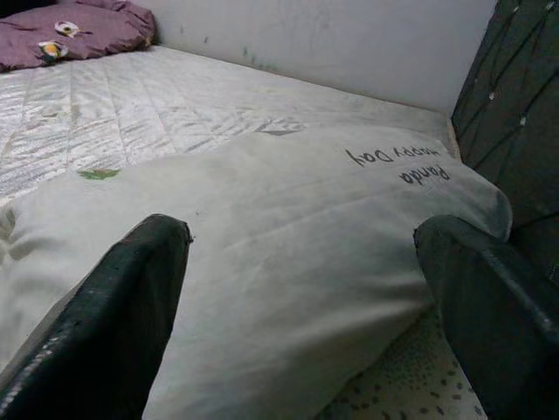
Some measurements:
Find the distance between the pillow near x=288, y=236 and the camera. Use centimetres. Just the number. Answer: 26.9
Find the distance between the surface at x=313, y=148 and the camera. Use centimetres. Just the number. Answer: 38.2
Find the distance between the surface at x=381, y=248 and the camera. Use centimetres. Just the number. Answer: 29.8
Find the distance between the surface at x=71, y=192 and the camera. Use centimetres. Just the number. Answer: 31.8
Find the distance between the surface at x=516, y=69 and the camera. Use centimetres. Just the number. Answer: 69.5
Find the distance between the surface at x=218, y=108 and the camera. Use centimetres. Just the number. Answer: 95.8
